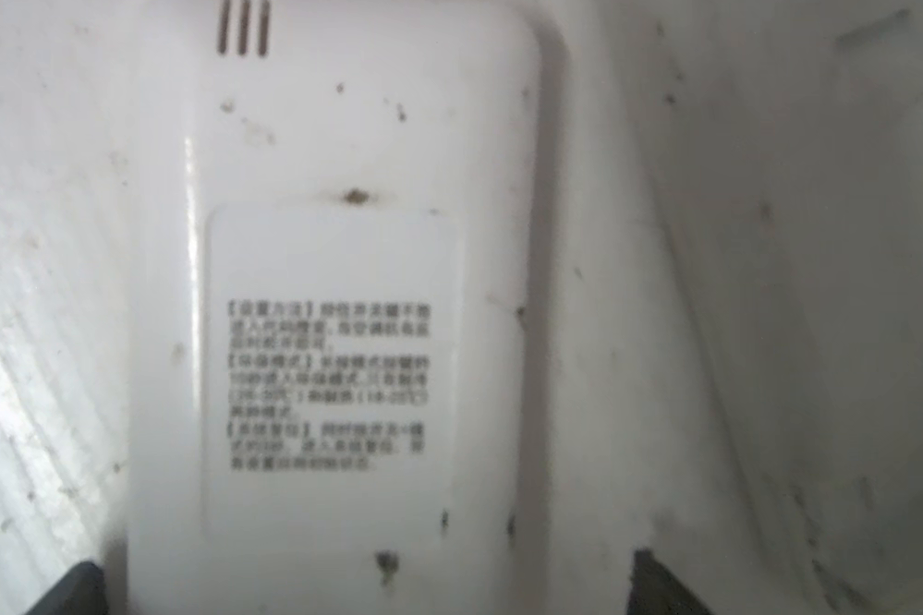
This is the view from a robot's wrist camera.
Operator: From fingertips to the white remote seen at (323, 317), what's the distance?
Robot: 0.044 m
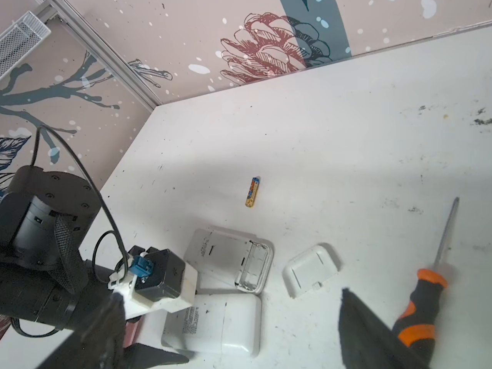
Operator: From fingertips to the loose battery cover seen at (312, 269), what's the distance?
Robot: 0.205 m
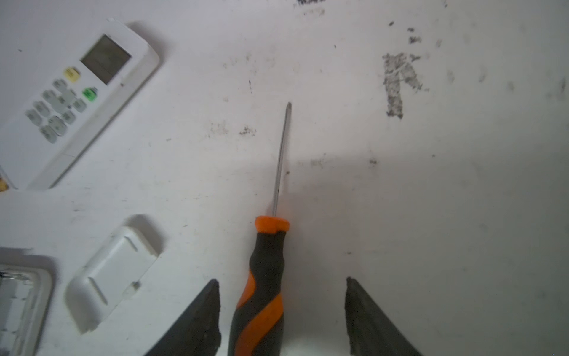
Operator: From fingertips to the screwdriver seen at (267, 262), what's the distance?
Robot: 0.014 m
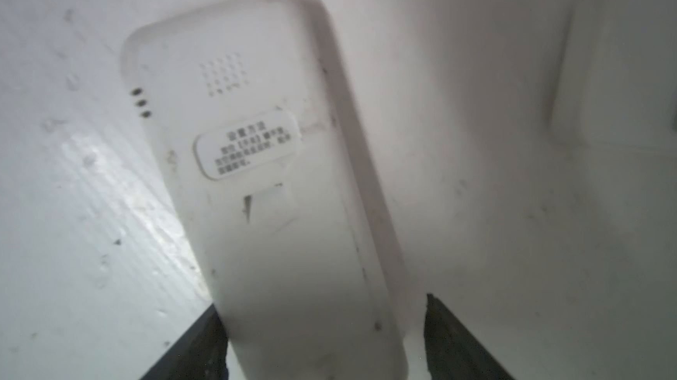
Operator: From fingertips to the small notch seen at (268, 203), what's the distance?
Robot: 0.046 m
